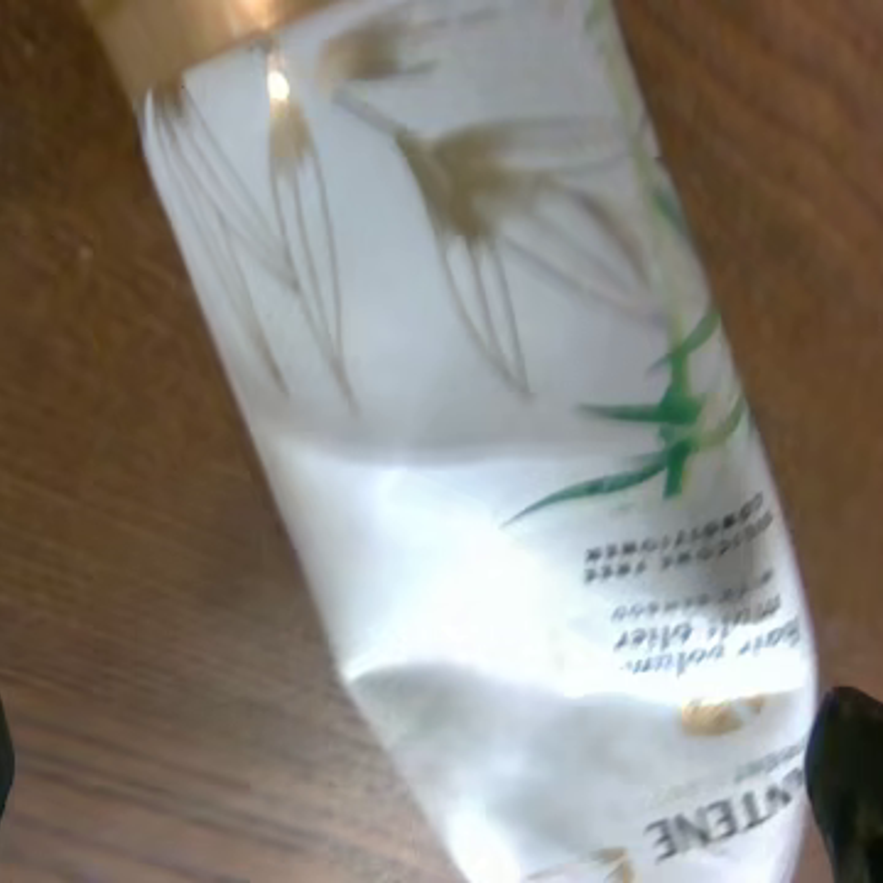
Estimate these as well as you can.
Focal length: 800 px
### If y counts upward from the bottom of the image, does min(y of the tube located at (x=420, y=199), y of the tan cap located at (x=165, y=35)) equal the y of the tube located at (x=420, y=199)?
yes

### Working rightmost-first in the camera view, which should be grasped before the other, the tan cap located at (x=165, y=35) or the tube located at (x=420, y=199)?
the tube

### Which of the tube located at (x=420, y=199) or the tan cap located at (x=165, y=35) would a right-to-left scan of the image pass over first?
the tube

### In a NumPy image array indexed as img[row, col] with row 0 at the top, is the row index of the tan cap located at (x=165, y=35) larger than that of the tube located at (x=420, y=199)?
no

